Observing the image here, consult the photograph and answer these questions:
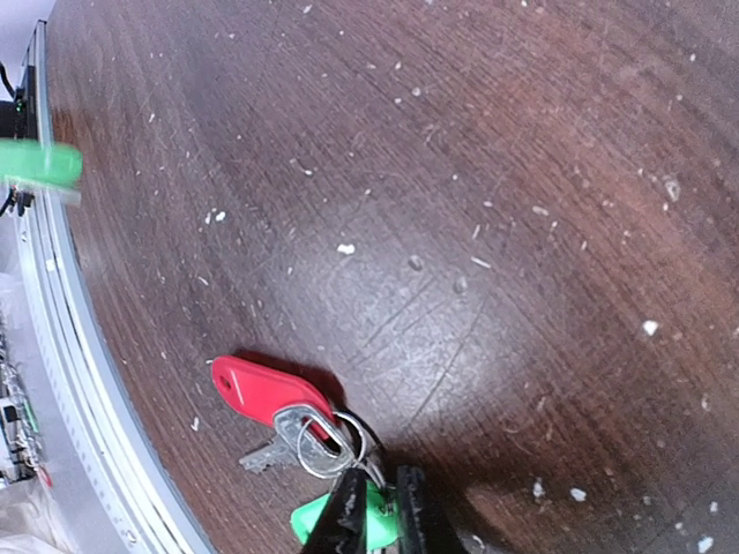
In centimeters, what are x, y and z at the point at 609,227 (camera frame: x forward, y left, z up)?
(6.8, -4.7, 0.9)

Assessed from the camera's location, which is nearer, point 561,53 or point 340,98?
point 561,53

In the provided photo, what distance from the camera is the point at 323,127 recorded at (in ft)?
0.32

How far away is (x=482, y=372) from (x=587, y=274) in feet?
0.10

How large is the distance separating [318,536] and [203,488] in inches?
4.43

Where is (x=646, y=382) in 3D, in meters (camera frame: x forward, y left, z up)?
(0.065, -0.056, -0.022)

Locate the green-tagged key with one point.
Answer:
(310,525)

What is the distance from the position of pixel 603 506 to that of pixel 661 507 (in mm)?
15

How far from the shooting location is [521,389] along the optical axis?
0.08 meters

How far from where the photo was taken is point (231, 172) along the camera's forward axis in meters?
0.12

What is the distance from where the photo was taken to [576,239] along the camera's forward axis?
0.235ft

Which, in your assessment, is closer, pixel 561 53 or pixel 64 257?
pixel 561 53

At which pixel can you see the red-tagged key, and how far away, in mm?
[260,392], 111 mm

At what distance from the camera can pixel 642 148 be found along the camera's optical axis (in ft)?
0.21

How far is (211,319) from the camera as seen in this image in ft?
0.41

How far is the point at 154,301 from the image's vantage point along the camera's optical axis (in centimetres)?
14.6

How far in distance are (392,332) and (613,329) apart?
0.166 feet

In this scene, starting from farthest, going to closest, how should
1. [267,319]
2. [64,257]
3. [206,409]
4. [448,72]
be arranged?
[64,257]
[206,409]
[267,319]
[448,72]

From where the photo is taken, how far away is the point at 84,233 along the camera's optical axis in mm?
187
